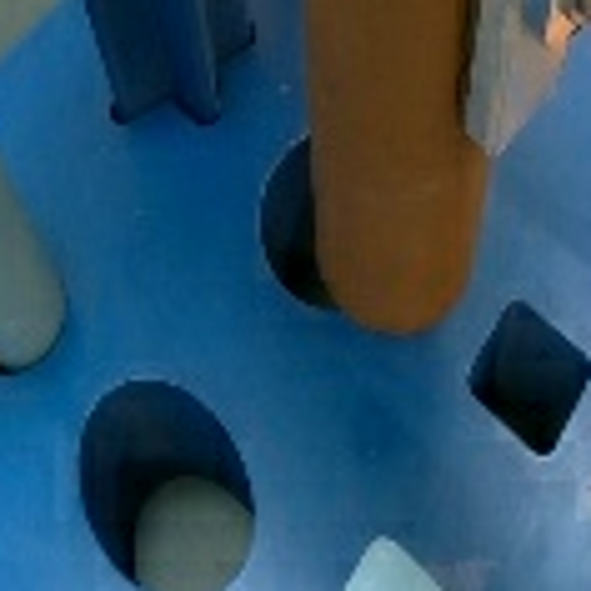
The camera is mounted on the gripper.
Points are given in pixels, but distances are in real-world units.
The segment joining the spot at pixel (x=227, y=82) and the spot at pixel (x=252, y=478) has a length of 3.5 in.
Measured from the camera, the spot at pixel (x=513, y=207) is 7.9 in away.
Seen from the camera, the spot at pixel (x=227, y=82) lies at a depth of 8.9 in.
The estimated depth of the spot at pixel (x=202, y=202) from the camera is 8.3 in.
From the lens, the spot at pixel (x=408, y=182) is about 5.7 in away.
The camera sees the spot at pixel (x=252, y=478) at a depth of 7.1 in.
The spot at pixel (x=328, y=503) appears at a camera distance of 7.0 in.
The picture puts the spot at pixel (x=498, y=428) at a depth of 7.1 in.
